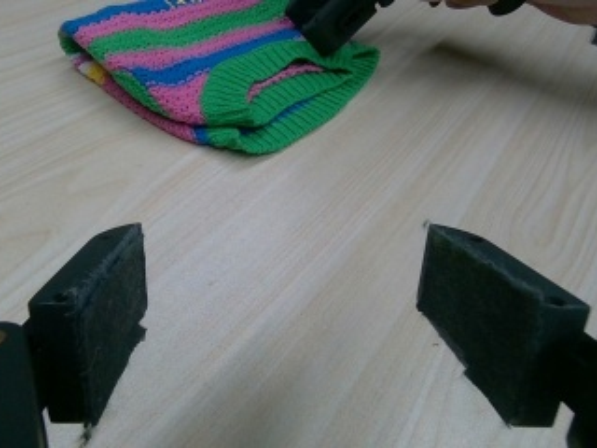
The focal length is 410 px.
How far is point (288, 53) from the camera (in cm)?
24.3
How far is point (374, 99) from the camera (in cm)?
25.2
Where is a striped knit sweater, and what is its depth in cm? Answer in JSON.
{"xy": [211, 66], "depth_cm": 22.8}
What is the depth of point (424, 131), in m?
0.237
